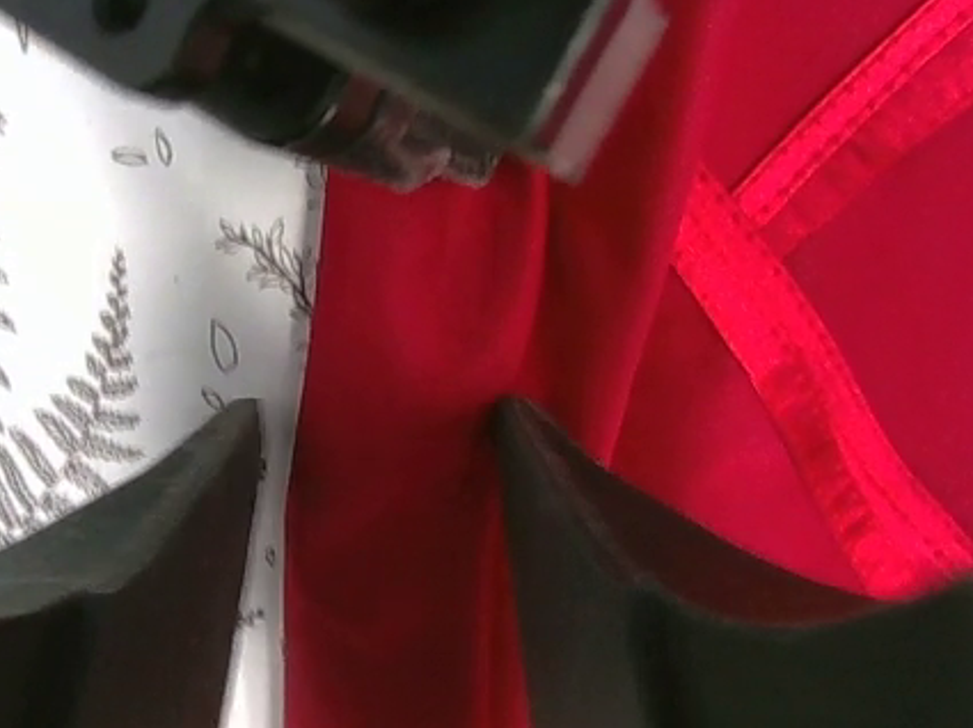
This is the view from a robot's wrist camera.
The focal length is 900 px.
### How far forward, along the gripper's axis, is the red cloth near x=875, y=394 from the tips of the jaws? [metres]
I'd say 0.009 metres.

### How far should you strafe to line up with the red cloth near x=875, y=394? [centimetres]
8.9 centimetres to the right to line up with the red cloth near x=875, y=394.

